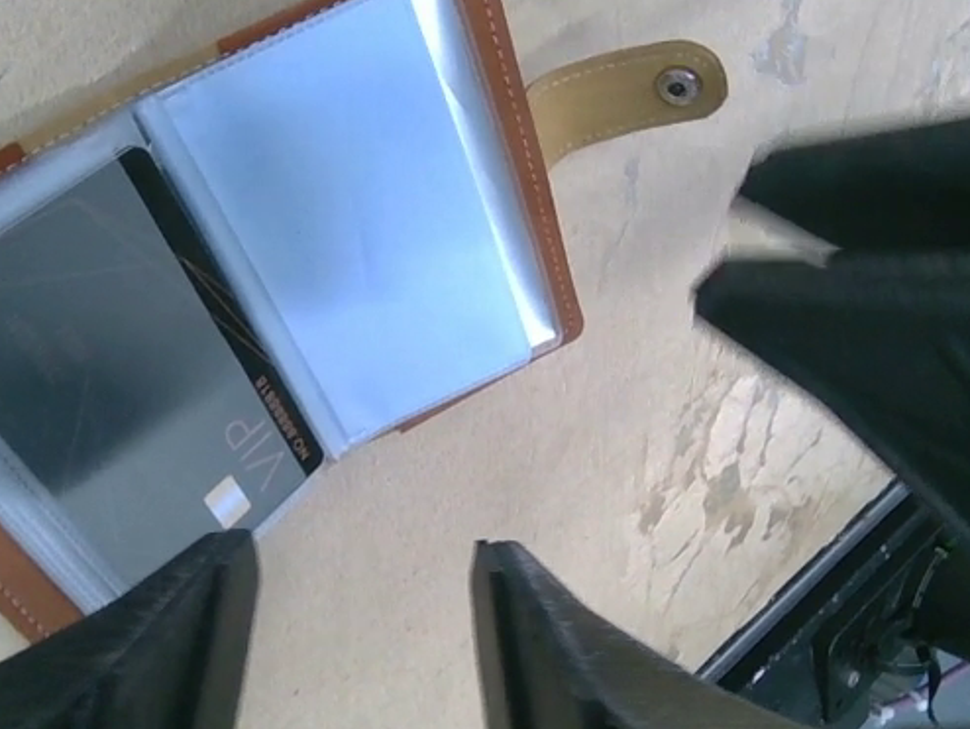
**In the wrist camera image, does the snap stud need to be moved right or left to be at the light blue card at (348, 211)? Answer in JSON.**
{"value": "left"}

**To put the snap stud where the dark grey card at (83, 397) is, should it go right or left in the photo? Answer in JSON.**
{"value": "left"}

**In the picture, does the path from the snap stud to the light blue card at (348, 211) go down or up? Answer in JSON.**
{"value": "down"}

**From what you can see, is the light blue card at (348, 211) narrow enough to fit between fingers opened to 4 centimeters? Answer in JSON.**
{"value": false}

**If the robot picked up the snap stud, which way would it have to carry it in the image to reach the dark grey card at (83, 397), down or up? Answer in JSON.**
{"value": "down"}

